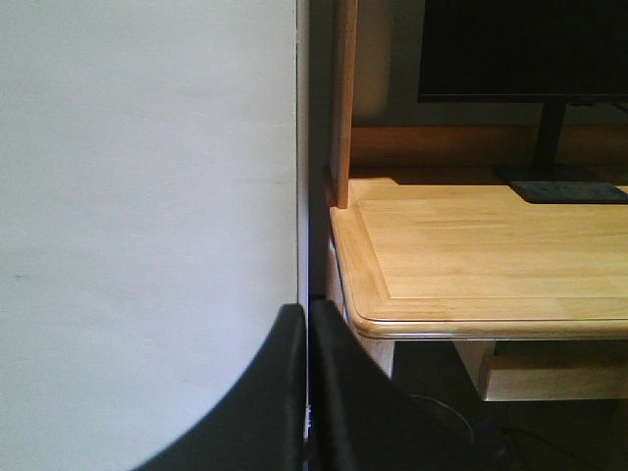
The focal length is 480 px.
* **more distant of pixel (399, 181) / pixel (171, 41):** pixel (399, 181)
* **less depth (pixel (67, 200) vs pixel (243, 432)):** pixel (243, 432)
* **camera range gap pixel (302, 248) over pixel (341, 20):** 10.8 centimetres
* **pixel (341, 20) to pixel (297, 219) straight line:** 30.4 centimetres
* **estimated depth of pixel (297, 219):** 77.9 centimetres
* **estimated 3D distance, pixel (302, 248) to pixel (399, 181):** 22.7 centimetres
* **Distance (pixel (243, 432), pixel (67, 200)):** 78.3 centimetres
